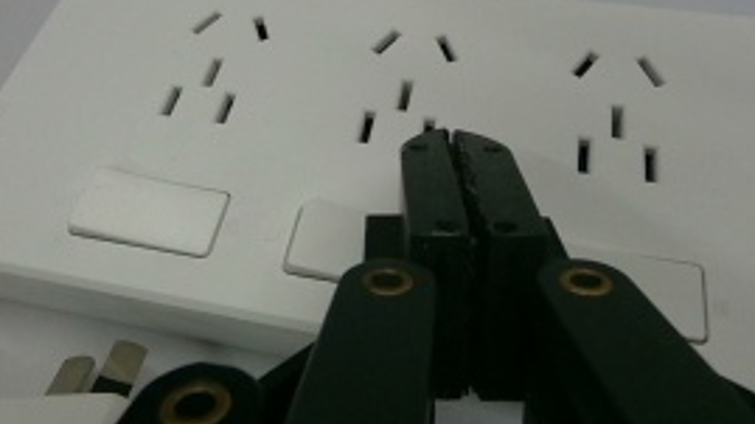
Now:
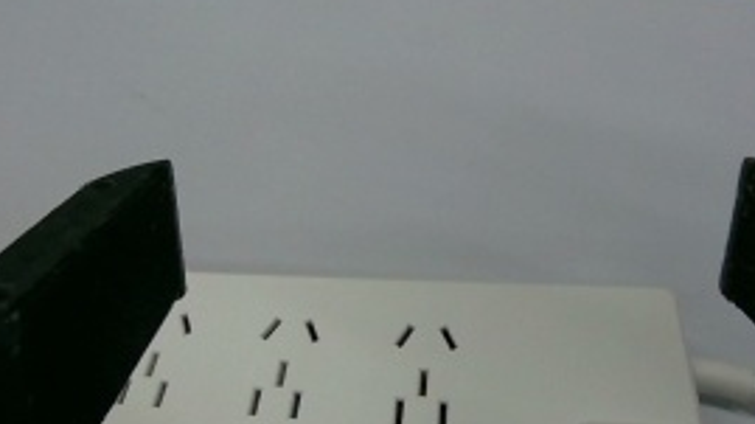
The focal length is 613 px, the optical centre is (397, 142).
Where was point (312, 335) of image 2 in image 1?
[448, 53]
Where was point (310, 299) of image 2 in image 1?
[441, 10]
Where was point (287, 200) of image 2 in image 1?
out of view
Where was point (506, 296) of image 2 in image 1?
[730, 29]
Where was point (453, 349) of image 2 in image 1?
[658, 86]
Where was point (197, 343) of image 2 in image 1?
[278, 52]
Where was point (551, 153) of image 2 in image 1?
out of view
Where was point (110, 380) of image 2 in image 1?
on the gripper
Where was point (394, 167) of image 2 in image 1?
out of view
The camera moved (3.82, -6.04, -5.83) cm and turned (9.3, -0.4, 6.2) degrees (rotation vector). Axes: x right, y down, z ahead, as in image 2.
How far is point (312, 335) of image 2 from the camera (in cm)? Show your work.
In image 1: (448, 53)
Lens distortion: small
Without the rotation = (448, 53) rotated by (-9.3, 0.4, -6.2) degrees = (447, 148)
Shift in y = 148 - 335 = -187 px
Pixels from centre = 148 - 142 = 6 px
Depth = (focal length * move down - pixels from centre * move ahead) / shift = (613 * (-6.04) - 6 * (-5.83)) / (-187) = (-3702.52 - (-34.98)) / (-187) = -3667.54 / (-187) = 19.6 cm
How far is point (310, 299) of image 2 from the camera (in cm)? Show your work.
In image 1: (441, 10)
Lens distortion: small
Without the rotation = (441, 10) rotated by (-9.3, 0.4, -6.2) degrees = (435, 107)
Shift in y = 107 - 299 = -192 px
Pixels from centre = 107 - 142 = -35 px
Depth = (focal length * move down - pixels from centre * move ahead) / shift = (613 * (-6.04) - (-35) * (-5.83)) / (-192) = (-3702.52 - 204.05) / (-192) = -3906.57 / (-192) = 20.3 cm
